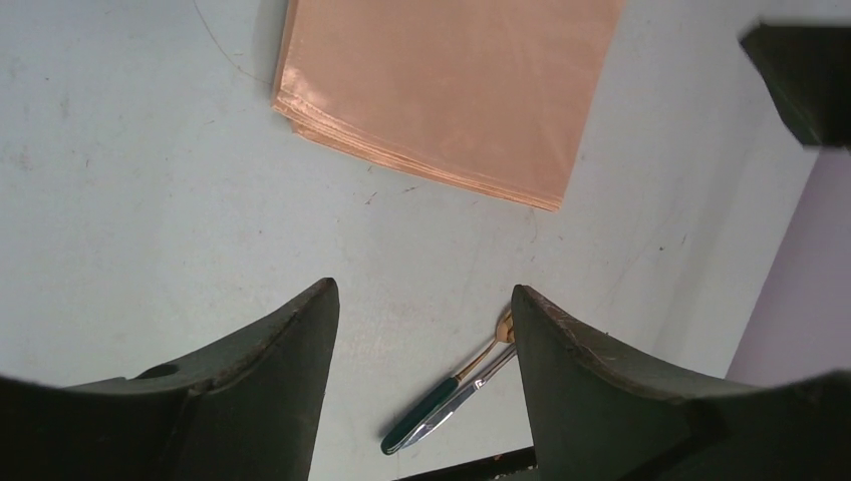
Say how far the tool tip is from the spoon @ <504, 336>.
about 27 centimeters
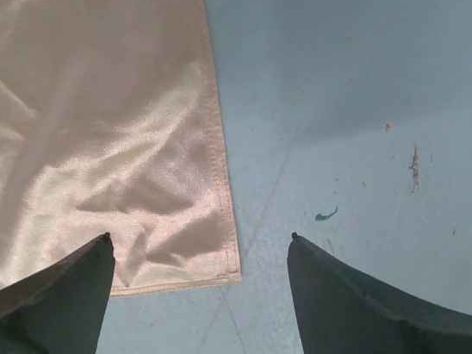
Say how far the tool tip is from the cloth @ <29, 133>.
about 12 centimeters
